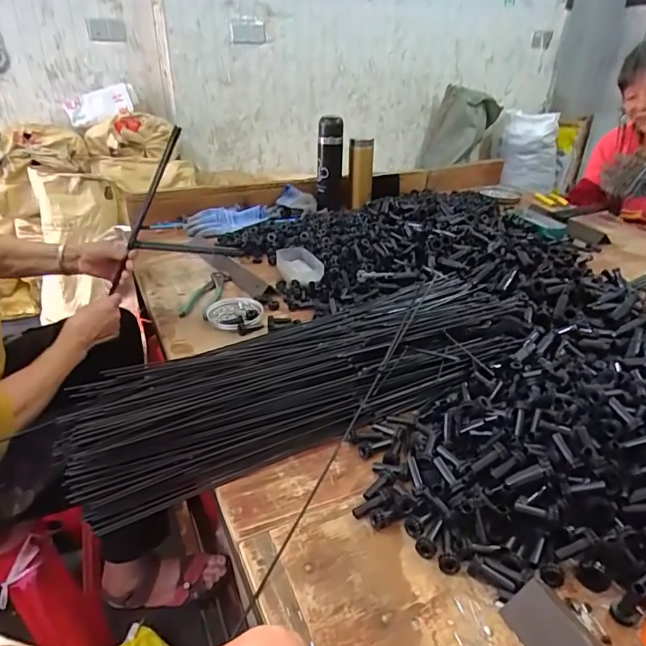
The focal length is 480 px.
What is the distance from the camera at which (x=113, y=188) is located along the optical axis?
1.899 m

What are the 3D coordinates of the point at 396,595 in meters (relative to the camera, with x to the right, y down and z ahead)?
(0.060, 0.222, 0.394)

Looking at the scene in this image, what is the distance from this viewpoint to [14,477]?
0.702m

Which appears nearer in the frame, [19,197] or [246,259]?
[246,259]

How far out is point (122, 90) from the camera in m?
2.264

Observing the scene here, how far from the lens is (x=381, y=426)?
55.5 centimetres

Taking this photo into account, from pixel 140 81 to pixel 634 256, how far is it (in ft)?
6.982

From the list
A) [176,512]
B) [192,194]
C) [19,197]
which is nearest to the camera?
[192,194]

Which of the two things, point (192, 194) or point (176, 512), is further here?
point (176, 512)

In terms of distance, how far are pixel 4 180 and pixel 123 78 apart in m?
0.829

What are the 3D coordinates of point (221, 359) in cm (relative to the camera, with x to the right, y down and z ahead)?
(-12.8, 4.6, 61.0)

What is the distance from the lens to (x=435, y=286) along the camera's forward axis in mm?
791

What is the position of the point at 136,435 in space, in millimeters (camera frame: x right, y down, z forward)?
(-191, 115, 496)

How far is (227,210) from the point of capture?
1143 mm

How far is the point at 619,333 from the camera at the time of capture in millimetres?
707

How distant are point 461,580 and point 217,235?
2.859ft

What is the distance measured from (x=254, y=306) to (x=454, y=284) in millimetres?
338

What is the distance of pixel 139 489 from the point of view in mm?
473

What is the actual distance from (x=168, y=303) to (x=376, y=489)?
1.721 ft

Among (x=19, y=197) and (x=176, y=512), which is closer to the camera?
(x=176, y=512)

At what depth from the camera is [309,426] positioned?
1.780ft

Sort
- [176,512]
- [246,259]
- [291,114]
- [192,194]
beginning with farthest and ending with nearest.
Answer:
[291,114], [176,512], [192,194], [246,259]

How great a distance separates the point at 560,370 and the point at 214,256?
642 mm
